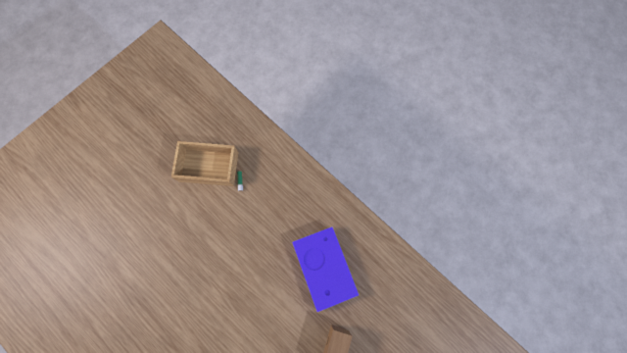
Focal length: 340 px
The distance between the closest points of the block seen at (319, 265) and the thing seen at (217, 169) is 7 inches.
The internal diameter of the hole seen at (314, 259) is 2 inches.
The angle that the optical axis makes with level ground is 76 deg.
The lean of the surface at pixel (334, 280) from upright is 90 deg.
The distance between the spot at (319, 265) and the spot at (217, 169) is 12 inches.
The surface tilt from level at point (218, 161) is 0 deg.
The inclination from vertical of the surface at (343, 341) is 90 deg.
